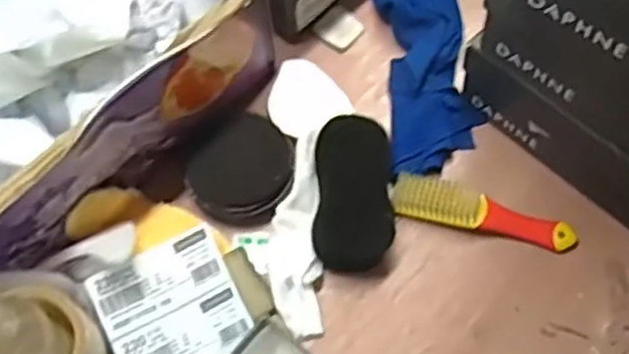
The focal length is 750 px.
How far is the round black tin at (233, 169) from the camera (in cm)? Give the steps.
Edges: (244, 112), (243, 228)
Real size parallel to the image plane ≈ 9.9 cm
Apparent size = √((244 − 243)² + (228 − 112)²) = 116 px
Distance from the camera = focal length × real size ÷ apparent size = 750 × 9.9 ÷ 116 = 64.0 cm
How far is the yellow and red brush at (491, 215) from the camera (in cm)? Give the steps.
Edges: (390, 193), (578, 237)
Real size parallel to the image plane ≈ 16.4 cm
Apparent size = √((578 − 390)² + (237 − 193)²) = 193 px
Distance from the camera = focal length × real size ÷ apparent size = 750 × 16.4 ÷ 193 = 63.7 cm
